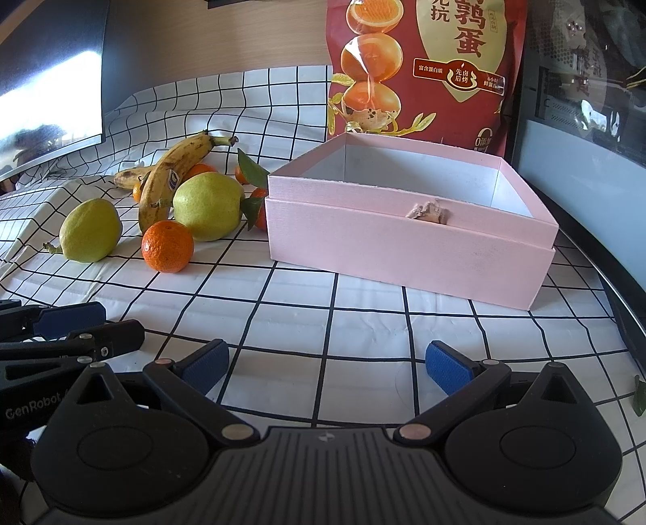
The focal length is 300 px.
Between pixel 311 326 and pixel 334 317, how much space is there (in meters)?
0.015

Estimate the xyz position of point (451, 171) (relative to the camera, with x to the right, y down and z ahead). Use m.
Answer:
(0.144, -0.117, 0.312)

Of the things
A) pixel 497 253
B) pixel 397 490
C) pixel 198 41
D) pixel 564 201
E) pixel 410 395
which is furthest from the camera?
pixel 198 41

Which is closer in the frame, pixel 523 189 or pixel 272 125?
pixel 523 189

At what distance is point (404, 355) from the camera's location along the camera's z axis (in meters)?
0.154

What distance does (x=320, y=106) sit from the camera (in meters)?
0.432

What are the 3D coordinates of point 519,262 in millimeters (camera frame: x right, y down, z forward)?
(118, -6, 158)

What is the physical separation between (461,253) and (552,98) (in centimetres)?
36.8

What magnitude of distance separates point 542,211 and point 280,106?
1.393 ft

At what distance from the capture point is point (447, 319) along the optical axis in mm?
176

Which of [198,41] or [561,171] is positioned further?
[198,41]

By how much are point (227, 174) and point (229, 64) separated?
0.208 m

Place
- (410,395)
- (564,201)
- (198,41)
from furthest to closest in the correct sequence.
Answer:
(198,41), (564,201), (410,395)

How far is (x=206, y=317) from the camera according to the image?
177mm

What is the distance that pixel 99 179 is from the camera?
381mm

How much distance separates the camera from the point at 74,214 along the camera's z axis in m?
0.197

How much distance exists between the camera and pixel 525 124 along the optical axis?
1.020 feet

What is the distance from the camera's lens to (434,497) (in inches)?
1.48

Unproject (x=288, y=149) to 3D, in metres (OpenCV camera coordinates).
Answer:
(-0.057, -0.186, 0.423)

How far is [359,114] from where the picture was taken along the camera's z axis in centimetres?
34.9

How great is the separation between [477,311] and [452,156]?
0.675 ft

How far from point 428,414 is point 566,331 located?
0.571 ft

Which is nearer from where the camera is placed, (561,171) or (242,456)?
(242,456)
